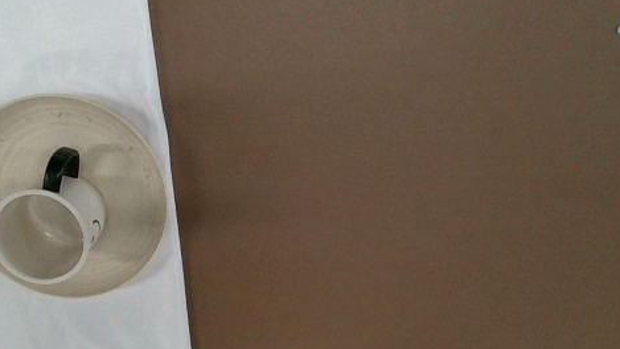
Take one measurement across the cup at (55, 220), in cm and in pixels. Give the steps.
Actual size ≈ 12.1 cm
Endpoints: (4, 267), (93, 187)
Apparent size = √((93 − 4)² + (267 − 187)²) = 120 px
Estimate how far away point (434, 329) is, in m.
0.628
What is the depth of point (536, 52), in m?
0.525
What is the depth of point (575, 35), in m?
0.520
